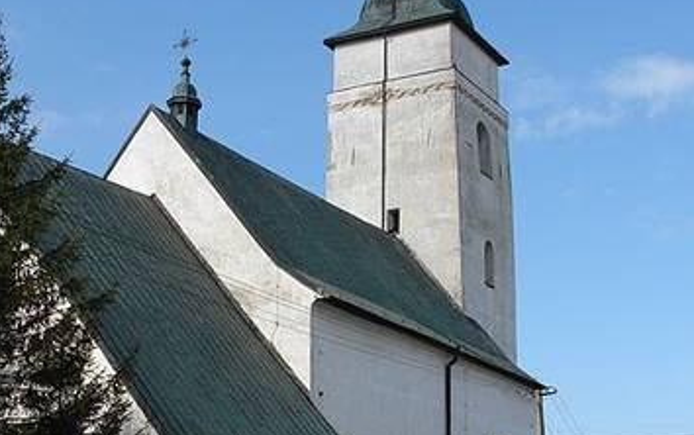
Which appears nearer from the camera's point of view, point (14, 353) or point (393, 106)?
point (14, 353)

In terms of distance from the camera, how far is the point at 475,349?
33797mm

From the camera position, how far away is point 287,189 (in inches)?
1313

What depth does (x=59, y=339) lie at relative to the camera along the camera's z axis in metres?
18.6

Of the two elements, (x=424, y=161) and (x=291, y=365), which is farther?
(x=424, y=161)

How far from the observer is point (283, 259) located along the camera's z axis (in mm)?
27441

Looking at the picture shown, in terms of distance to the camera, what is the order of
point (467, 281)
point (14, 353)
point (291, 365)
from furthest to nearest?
point (467, 281) > point (291, 365) > point (14, 353)

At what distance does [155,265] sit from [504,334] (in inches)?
638

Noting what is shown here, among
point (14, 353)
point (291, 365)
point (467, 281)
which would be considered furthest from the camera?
point (467, 281)

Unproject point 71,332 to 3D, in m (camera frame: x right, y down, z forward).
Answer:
(-4.20, 1.75, 18.73)

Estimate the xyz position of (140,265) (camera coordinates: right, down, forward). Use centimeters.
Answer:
(-425, 99, 2527)

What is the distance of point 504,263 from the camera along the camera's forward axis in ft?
131

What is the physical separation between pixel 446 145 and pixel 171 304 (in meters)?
14.8

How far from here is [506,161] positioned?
135 ft

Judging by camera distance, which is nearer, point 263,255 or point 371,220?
point 263,255

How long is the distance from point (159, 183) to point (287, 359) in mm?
5621

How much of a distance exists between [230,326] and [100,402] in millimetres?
7786

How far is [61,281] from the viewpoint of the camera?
1902cm

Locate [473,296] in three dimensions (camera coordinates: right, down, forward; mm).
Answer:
(3850, 2420, 37551)

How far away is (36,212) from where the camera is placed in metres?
18.8

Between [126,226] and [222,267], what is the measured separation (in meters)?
2.62

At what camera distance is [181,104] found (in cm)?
3308

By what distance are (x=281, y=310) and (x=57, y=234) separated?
5.55m
